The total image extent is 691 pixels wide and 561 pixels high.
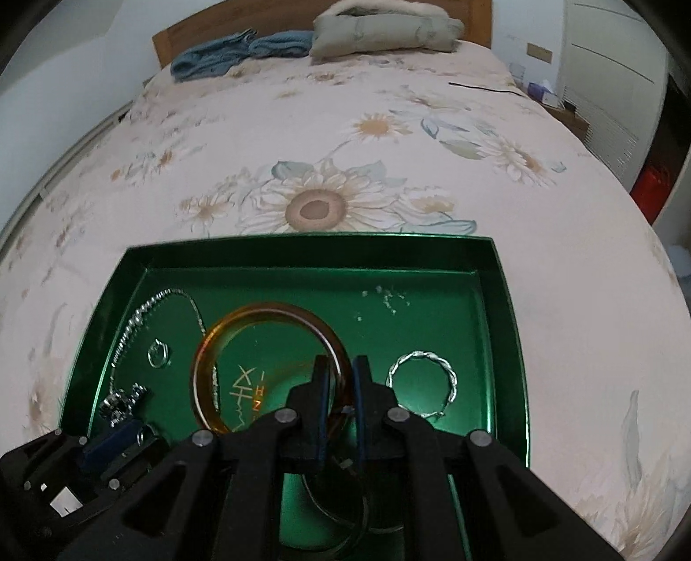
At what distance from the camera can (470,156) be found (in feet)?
0.895

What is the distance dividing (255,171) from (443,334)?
0.260 metres

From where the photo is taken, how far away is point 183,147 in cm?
38.9

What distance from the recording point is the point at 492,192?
230 mm

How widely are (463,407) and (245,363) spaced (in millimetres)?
130

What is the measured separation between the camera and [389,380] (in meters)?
0.138

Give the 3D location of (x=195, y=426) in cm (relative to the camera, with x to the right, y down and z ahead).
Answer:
(-9.1, 8.8, 12.8)

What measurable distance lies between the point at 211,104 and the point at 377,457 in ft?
2.850

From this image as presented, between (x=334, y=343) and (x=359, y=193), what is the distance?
0.510 feet

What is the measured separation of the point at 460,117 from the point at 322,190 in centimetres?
30.2

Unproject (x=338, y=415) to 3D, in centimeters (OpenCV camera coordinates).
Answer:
(-0.3, 5.7, 10.5)

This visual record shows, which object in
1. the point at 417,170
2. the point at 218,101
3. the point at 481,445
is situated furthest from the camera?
the point at 218,101

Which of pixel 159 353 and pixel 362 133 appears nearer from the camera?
pixel 159 353

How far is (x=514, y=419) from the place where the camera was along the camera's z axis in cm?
9.9

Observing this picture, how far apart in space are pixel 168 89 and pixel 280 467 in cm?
147.0

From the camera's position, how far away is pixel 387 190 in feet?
0.762

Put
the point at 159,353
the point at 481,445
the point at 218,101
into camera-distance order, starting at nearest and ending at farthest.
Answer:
the point at 481,445 < the point at 159,353 < the point at 218,101

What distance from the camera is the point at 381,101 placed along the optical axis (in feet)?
1.322

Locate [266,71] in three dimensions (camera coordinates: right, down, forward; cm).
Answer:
(-30.2, -81.7, 78.3)

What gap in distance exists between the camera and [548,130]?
0.356 meters

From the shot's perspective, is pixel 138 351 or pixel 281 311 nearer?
pixel 281 311

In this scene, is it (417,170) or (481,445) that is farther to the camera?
(417,170)

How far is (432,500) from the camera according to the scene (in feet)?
0.133
